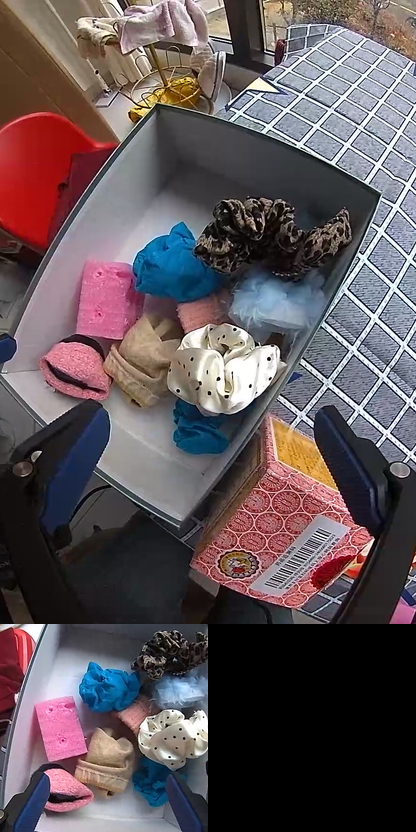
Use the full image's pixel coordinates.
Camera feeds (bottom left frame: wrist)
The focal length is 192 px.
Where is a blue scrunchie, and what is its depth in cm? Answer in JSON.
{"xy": [109, 690], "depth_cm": 19.5}
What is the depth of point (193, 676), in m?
0.227
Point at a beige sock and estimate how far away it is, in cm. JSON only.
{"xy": [109, 759], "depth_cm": 21.2}
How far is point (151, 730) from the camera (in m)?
0.209
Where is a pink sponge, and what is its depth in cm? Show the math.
Location: (60, 731)
Endpoints: (41, 733), (80, 723)
Size in the image = √((80 - 41)² + (733 - 723)²) = 40 px
Actual size ≈ 4.6 cm
Depth = focal length · actual size / size in the image = 192 · 4.6 / 40 = 22.1 cm
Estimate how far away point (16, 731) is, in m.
0.164
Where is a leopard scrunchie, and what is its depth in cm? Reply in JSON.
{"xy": [172, 653], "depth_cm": 18.5}
